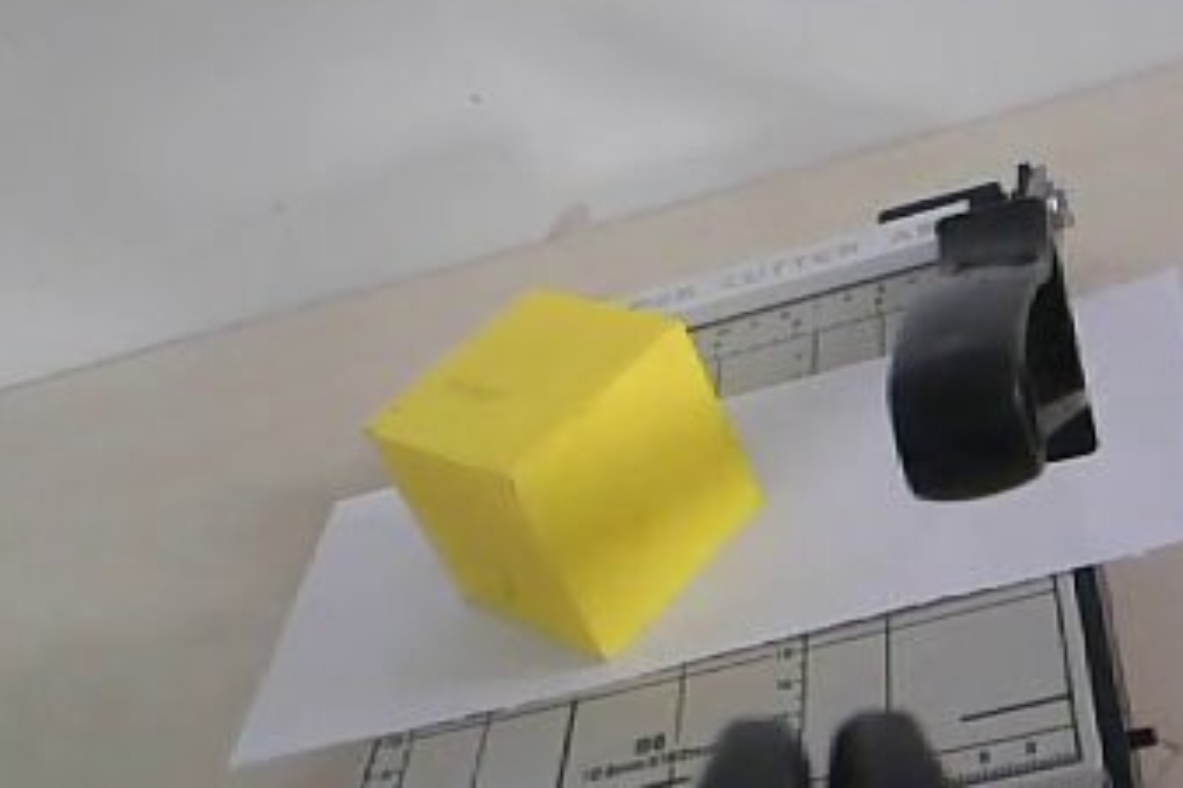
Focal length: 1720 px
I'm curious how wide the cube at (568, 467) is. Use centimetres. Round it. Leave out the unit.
8

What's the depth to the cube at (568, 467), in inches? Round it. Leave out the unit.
16

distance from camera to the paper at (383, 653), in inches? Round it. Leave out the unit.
18

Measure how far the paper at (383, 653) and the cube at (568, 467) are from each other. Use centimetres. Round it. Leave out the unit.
9

